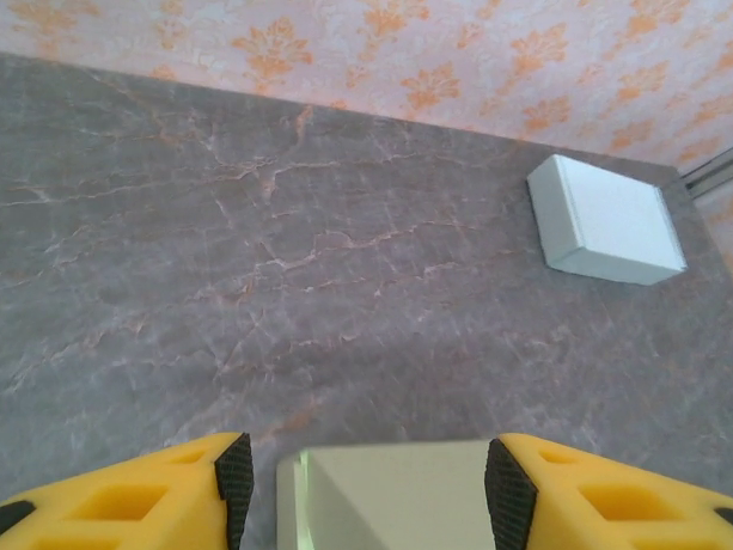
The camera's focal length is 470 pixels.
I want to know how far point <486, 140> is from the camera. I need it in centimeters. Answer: 48.2cm
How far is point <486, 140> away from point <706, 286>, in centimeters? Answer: 33.2cm
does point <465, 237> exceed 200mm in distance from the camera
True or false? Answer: true
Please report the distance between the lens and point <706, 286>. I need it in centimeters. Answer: 56.0cm
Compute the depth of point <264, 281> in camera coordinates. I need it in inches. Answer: 12.2in
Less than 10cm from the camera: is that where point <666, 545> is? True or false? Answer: true
